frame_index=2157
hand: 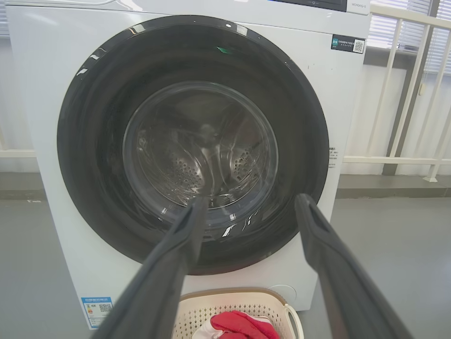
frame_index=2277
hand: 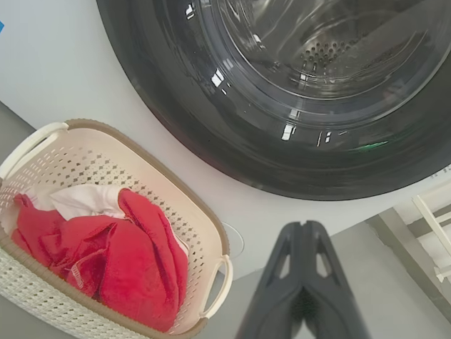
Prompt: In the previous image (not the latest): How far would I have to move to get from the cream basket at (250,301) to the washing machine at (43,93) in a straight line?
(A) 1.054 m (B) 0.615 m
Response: B

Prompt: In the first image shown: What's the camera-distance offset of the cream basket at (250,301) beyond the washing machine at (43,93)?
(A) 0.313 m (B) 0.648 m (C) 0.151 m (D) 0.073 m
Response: C

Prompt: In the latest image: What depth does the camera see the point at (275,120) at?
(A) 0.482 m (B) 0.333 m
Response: A

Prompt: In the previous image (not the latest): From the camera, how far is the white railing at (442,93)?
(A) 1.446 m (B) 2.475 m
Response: A

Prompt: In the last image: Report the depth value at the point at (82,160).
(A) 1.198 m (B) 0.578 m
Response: B

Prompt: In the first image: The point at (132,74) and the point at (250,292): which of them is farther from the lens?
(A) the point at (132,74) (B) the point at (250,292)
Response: B

